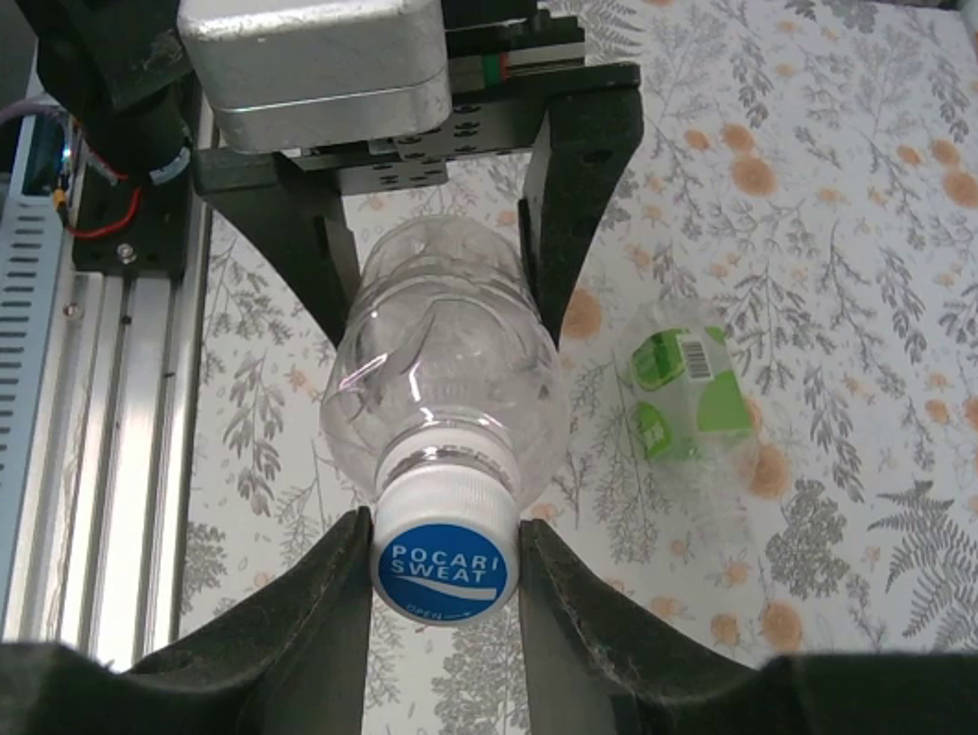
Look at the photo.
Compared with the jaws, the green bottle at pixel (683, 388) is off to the right.
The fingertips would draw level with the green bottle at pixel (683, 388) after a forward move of 23.5 centimeters.
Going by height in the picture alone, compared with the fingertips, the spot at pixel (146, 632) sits lower.
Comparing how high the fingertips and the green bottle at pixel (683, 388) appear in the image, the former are lower.
